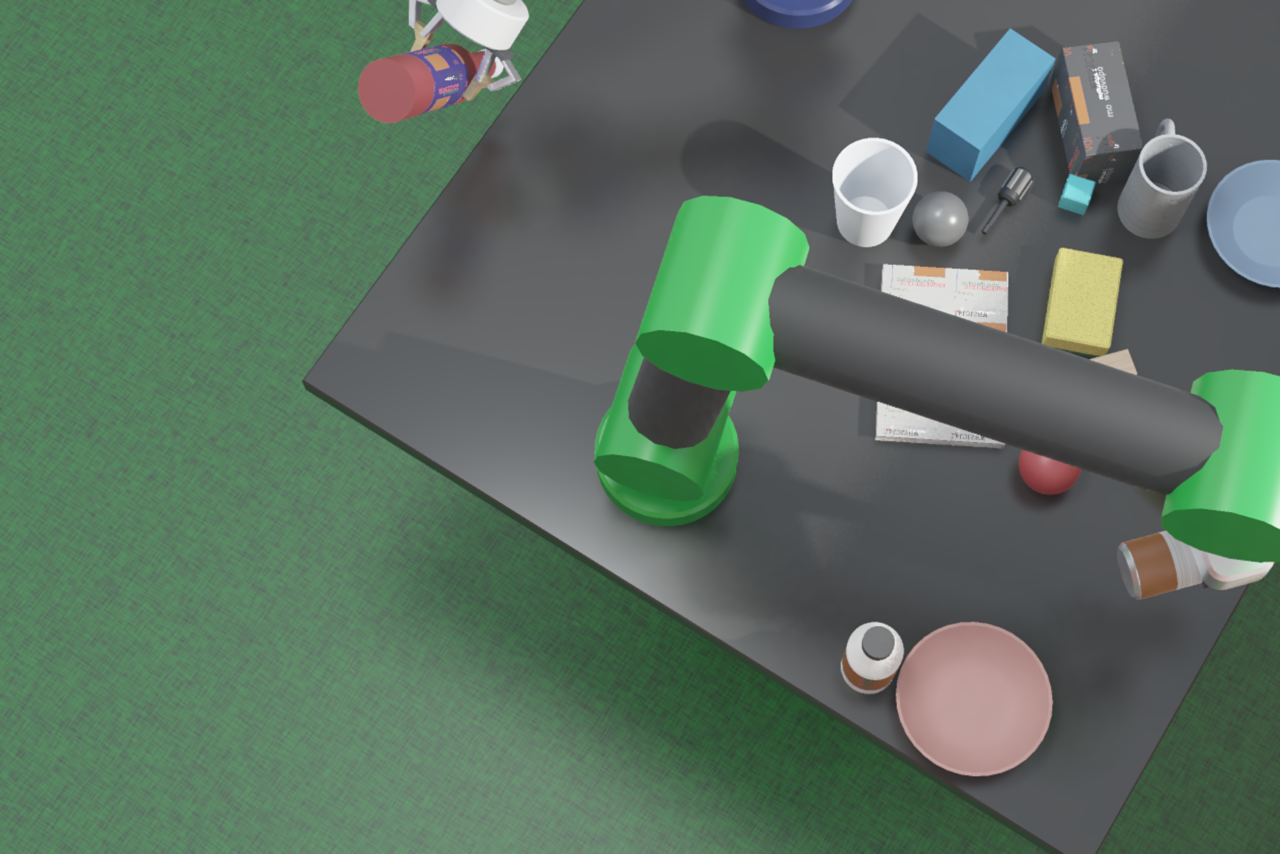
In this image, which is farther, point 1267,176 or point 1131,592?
point 1267,176

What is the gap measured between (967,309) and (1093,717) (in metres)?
0.429

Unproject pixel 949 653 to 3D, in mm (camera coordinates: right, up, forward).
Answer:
(298, -218, 1989)

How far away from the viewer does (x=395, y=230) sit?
2988 mm

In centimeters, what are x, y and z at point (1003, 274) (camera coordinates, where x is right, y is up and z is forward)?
(37.2, 15.6, 211.2)

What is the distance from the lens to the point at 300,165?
302.3 centimetres

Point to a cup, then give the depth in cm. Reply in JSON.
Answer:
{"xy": [872, 189], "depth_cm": 214.0}

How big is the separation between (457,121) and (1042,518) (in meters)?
1.319

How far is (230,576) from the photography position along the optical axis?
2823mm

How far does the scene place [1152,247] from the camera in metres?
2.136

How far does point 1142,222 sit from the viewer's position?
6.926 feet

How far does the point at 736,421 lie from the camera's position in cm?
207.9

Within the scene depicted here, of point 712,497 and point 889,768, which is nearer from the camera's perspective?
point 712,497

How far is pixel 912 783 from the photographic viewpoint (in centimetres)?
271.9

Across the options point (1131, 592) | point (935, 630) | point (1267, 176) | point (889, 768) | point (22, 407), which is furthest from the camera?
point (22, 407)

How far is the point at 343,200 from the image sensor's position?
9.856 ft

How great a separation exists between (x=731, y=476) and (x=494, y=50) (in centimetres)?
47.4

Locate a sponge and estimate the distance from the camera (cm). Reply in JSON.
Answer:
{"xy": [1082, 303], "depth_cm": 208.0}

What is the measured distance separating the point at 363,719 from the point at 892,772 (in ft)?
2.317
